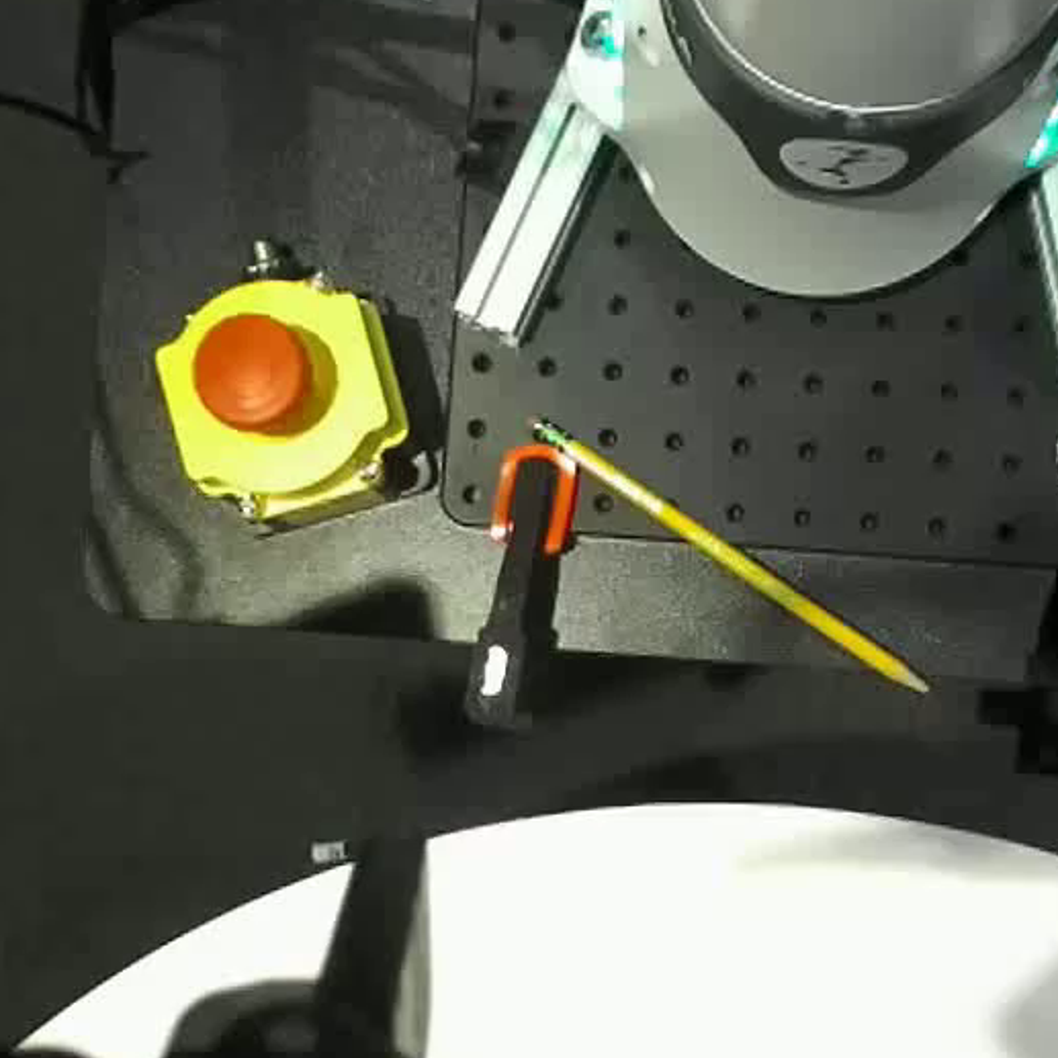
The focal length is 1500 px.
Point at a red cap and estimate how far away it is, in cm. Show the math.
Position in the image: (252, 365)
Edge pixels: (195, 373), (310, 373)
Apparent size = 310 − 195 = 115 px
Physical size ≈ 4.2 cm
Depth = focal length × physical size ÷ apparent size = 1500 × 4.2 ÷ 115 = 54.8 cm
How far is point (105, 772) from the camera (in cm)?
144.1
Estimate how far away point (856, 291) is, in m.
0.571
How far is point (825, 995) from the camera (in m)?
0.643
